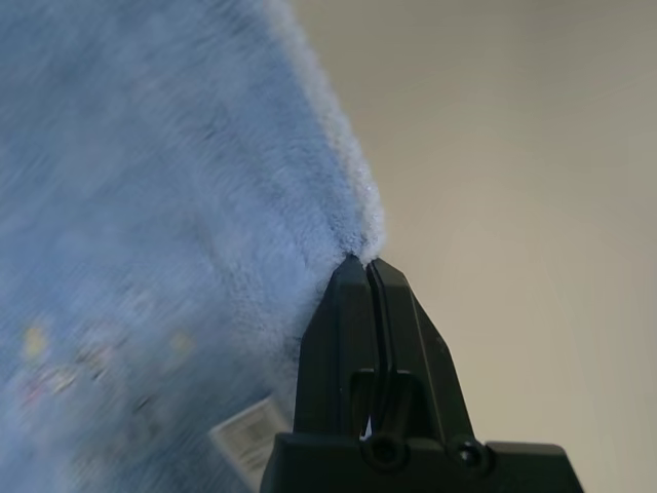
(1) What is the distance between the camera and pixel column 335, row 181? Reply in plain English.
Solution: Close to 11.6 centimetres.
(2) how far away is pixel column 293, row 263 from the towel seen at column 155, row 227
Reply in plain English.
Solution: About 4.1 centimetres.
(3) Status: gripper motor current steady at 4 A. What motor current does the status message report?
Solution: 4 A
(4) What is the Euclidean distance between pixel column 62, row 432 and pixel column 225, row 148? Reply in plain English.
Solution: Somewhere around 9.8 centimetres.
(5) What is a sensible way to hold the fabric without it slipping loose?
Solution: Pinch its edge firmly
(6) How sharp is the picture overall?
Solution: It is rather soft, with noticeable blur across much of the frame.
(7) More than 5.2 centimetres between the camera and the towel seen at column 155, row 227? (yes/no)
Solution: yes
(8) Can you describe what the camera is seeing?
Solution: A black two-fingered gripper reaches up from the bottom of the frame and meets the edge of a fuzzy blue cloth. The cloth fills the left side and has a small pale tag and some multicolored markings near the bottom. The right side is a plain beige background.
